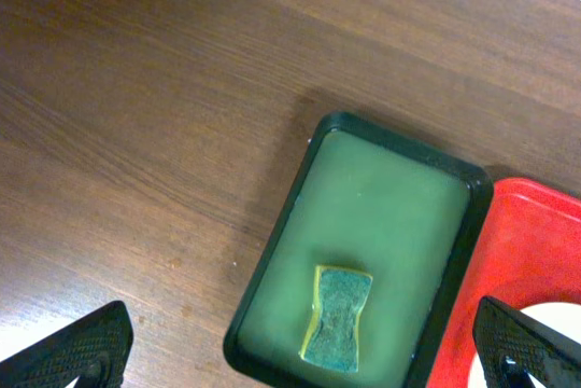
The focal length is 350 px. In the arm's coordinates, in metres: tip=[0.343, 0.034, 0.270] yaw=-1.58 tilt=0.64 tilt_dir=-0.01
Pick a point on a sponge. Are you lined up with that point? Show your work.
Sponge: pixel (329, 350)
Going straight down, the gripper lands at: (303, 276)
Offset right in the picture ≈ 0.026 m
Offset up in the picture ≈ -0.068 m
Picture right, in the arm's axes = (cos(yaw), sin(yaw)) = (cos(-1.58), sin(-1.58)) = (-0.009, -1.000)
Picture up, in the arm's axes = (-sin(yaw), cos(yaw)) = (1.000, -0.009)
Move = offset right × picture right + offset up × picture up = 0.026 × (-0.009, -1.000) + (-0.068) × (1.000, -0.009) = (-0.068, -0.025) m
New position = tip + move = (0.343, 0.034) + (-0.068, -0.025) = (0.275, 0.009) m
Length of the move = √((-0.068)² + (-0.025)²) = 0.072 m
Lined up (within 0.02 m)? 0.072 ≥ 0.02, so no
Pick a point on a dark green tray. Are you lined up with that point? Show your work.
Dark green tray: pixel (339, 122)
Going straight down, the gripper lands at: (303, 276)
Offset right in the picture ≈ 0.037 m
Offset up in the picture ≈ 0.164 m
Picture right, in the arm's axes = (cos(yaw), sin(yaw)) = (cos(-1.58), sin(-1.58)) = (-0.009, -1.000)
Picture up, in the arm's axes = (-sin(yaw), cos(yaw)) = (1.000, -0.009)
Move = offset right × picture right + offset up × picture up = 0.037 × (-0.009, -1.000) + 0.164 × (1.000, -0.009) = (0.164, -0.038) m
New position = tip + move = (0.343, 0.034) + (0.164, -0.038) = (0.507, -0.004) m
Length of the move = √(0.164² + (-0.038)²) = 0.168 m
Lined up (within 0.02 m)? 0.168 ≥ 0.02, so no
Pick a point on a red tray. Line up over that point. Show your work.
Red tray: pixel (561, 252)
Going straight down, the gripper lands at: (303, 276)
Offset right in the picture ≈ 0.278 m
Offset up in the picture ≈ 0.027 m
Picture right, in the arm's axes = (cos(yaw), sin(yaw)) = (cos(-1.58), sin(-1.58)) = (-0.009, -1.000)
Picture up, in the arm's axes = (-sin(yaw), cos(yaw)) = (1.000, -0.009)
Move = offset right × picture right + offset up × picture up = 0.278 × (-0.009, -1.000) + 0.027 × (1.000, -0.009) = (0.024, -0.278) m
New position = tip + move = (0.343, 0.034) + (0.024, -0.278) = (0.367, -0.244) m
Length of the move = √(0.024² + (-0.278)²) = 0.279 m
Lined up before the move (within 0.02 m)? 0.279 ≥ 0.02, so no
